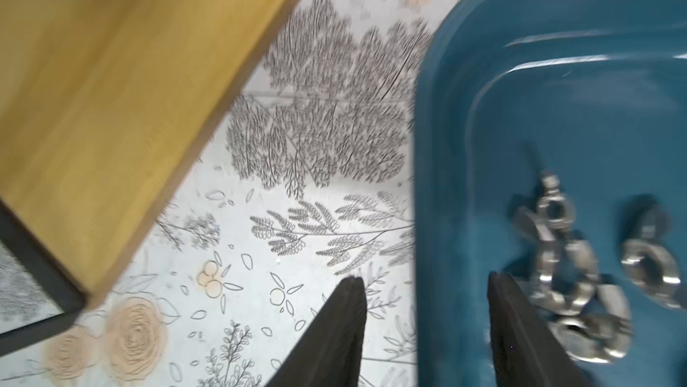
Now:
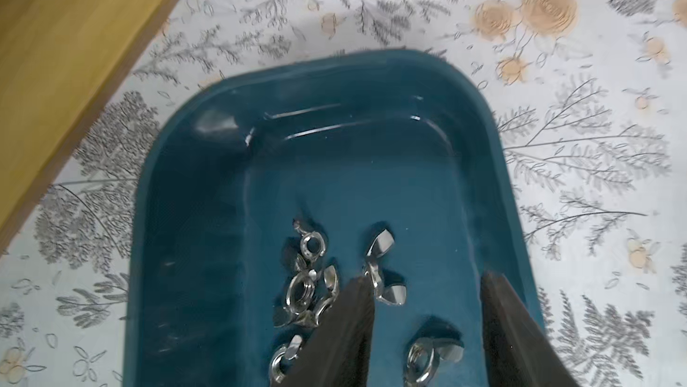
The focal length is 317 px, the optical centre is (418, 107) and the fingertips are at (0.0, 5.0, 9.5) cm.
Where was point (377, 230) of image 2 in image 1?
[644, 204]
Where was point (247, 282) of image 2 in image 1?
[473, 241]
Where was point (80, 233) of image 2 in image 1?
[271, 151]
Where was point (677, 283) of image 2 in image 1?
out of view
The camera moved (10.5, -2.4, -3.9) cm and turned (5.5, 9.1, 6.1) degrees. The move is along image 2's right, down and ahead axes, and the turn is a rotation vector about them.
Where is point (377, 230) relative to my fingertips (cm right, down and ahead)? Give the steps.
Same point in image 1: (644, 204)
Lens distortion: small
Corrected for the turn = (644, 204) rotated by (-5.5, -9.1, -6.1) degrees = (590, 207)
Shift in x = 590 - 377 = 213 px
Pixels from centre = 590 - 418 = 172 px
Depth = (focal length * move right - pixels from centre * move ahead) / shift = (317 * 10.5 - 172 * (-3.9)) / 213 = (3328.5 - (-670.8)) / 213 = 3999.3 / 213 = 18.8 cm
Right of the camera: about -2.4 cm
Down from the camera: about 6.8 cm
Offset = (right, down, depth) - fingertips = (-2.4, 6.8, 18.8) - (0.0, 5.0, 9.5) = (-2.4, 1.8, 9.3) cm
If I closed now, would that point be between the fingertips? no
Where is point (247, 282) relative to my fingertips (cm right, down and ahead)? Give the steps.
Same point in image 1: (473, 241)
Lens distortion: small
Corrected for the turn = (473, 241) rotated by (-5.5, -9.1, -6.1) degrees = (439, 271)
Shift in x = 439 - 247 = 192 px
Pixels from centre = 439 - 418 = 21 px
Depth = (focal length * move right - pixels from centre * move ahead) / shift = (317 * 10.5 - 21 * (-3.9)) / 192 = (3328.5 - (-81.9)) / 192 = 3410.4 / 192 = 17.8 cm
Right of the camera: about -9.6 cm
Down from the camera: about 9.2 cm
Offset = (right, down, depth) - fingertips = (-9.6, 9.2, 17.8) - (0.0, 5.0, 9.5) = (-9.6, 4.2, 8.3) cm
If I closed now, would that point be between the fingertips? no
